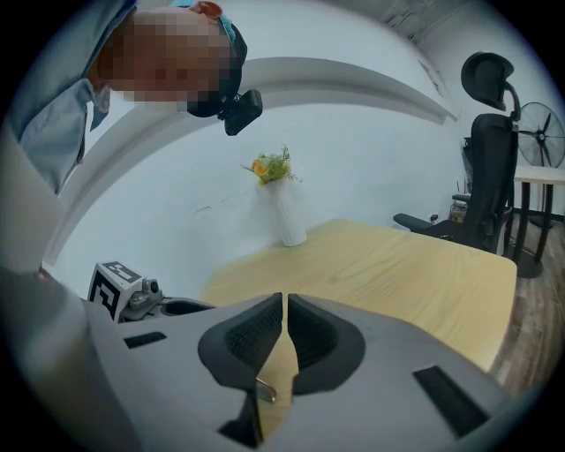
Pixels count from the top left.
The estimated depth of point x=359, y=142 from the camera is six hundred twelve millimetres.
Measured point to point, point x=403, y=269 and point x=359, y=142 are seven hundred eleven millimetres apart.
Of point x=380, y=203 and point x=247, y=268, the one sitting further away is point x=380, y=203.
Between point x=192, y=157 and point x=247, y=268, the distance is five hundred twenty-two millimetres.
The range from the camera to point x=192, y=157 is four hundred seventy-two millimetres.
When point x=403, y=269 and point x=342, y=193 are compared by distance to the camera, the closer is point x=403, y=269.
